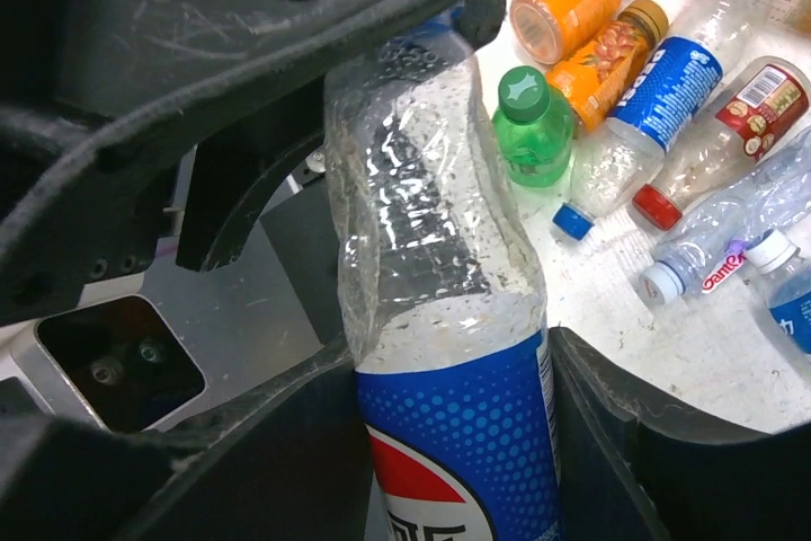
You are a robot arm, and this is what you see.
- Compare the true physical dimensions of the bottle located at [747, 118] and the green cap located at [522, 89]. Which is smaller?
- the green cap
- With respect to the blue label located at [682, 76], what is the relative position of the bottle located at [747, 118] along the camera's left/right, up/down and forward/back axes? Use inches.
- right: 1.9 in, down: 1.3 in, back: 0.1 in
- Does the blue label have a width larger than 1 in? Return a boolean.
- true
